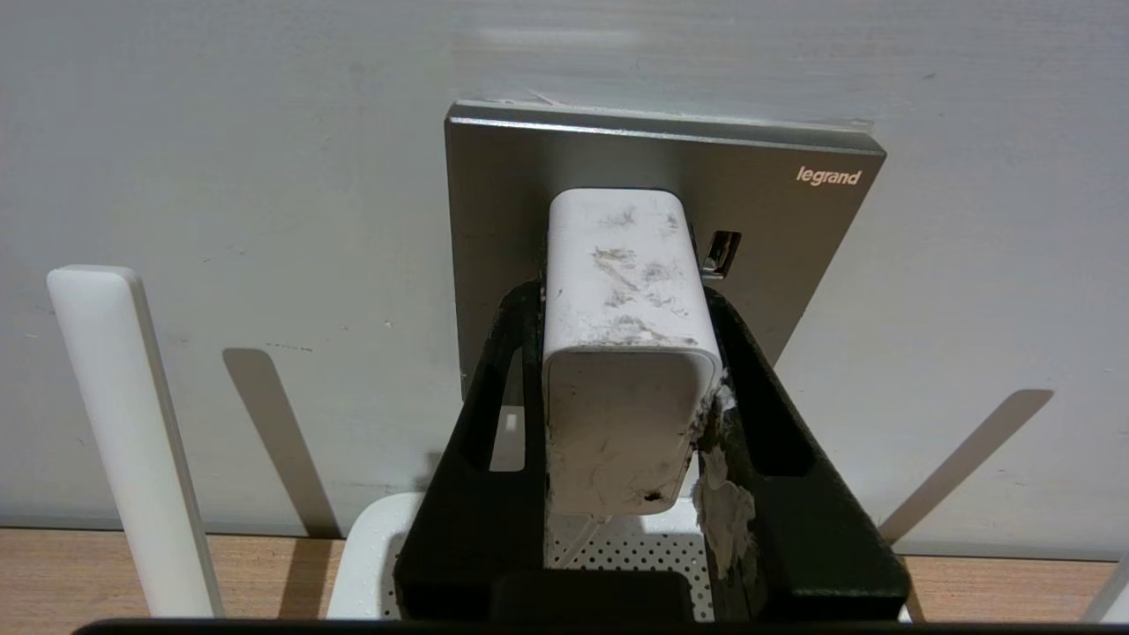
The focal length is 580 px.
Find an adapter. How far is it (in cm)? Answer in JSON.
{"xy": [629, 353], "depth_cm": 9.1}
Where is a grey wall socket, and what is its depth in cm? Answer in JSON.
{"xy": [776, 221], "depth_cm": 12.5}
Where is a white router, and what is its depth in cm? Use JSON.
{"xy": [370, 565], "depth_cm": 20.4}
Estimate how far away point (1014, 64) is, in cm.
11.2
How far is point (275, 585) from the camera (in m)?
0.230
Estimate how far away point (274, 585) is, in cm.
23.0
